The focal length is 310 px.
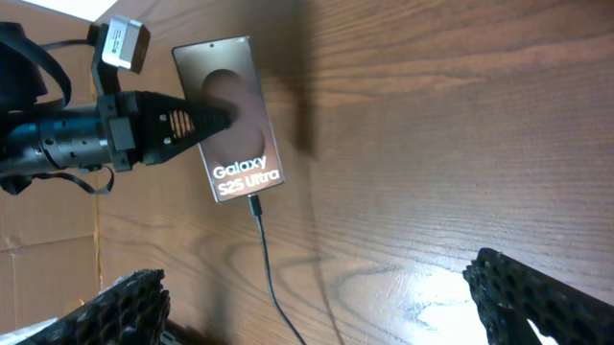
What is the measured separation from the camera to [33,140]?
25.7 centimetres

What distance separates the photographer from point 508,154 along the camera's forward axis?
0.259 metres

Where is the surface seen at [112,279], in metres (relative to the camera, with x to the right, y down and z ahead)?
(-0.517, 0.292, 0.833)

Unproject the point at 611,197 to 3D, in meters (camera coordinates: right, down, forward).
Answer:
(0.220, 0.019, 0.221)

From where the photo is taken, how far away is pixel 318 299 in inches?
15.34

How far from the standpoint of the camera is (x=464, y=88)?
0.913ft

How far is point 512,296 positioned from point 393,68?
0.919 ft

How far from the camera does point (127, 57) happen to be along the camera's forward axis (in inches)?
10.26

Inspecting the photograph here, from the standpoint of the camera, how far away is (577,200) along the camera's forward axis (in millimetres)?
232

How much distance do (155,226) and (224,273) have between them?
0.243m

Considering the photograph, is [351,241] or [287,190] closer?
[351,241]

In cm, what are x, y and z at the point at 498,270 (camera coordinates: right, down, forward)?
(5.4, 2.8, 8.5)

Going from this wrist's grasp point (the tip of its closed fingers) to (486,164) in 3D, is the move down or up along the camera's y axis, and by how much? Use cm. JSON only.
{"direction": "up", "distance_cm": 4.1}

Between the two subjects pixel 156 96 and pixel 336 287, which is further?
pixel 336 287

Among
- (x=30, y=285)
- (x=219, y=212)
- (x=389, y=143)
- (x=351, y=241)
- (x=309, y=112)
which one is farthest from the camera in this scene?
(x=30, y=285)

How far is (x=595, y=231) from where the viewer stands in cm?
22.7

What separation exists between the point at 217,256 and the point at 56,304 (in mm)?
651

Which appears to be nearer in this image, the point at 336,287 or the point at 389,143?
the point at 389,143

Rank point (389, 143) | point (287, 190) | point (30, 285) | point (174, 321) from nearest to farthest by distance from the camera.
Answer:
point (389, 143), point (287, 190), point (174, 321), point (30, 285)

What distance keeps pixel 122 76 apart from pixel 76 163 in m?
0.580

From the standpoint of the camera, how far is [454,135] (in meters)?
0.285

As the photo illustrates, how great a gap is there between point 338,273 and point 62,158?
0.987 ft

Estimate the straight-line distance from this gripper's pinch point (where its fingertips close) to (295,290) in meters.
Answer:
0.344

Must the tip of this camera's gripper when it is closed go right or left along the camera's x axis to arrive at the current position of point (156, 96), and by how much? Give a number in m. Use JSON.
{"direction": "left", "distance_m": 0.130}

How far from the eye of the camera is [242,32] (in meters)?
0.467

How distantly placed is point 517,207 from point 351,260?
0.575ft

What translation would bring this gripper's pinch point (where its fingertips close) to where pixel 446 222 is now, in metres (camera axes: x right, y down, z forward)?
(0.134, 0.014, 0.197)
